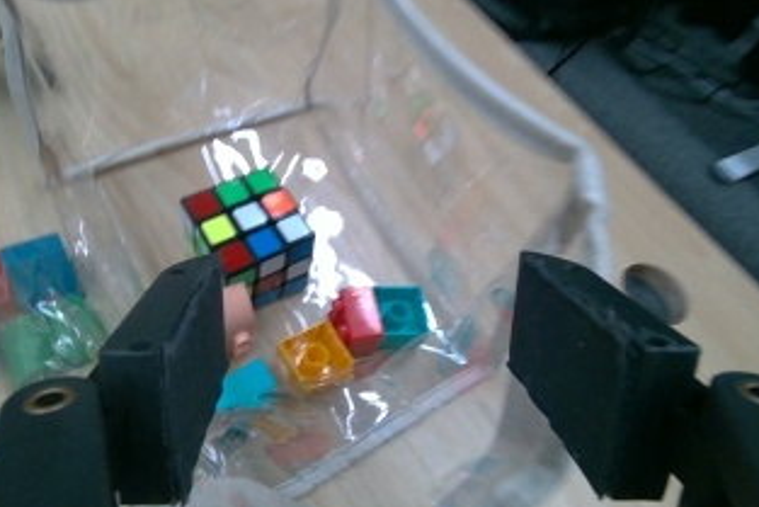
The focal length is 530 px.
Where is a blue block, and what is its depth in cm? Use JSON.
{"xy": [37, 263], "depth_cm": 28.3}
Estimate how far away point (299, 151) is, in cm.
39.3
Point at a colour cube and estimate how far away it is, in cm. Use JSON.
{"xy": [248, 224], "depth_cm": 28.3}
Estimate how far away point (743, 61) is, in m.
1.712
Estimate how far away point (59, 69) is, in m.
0.399
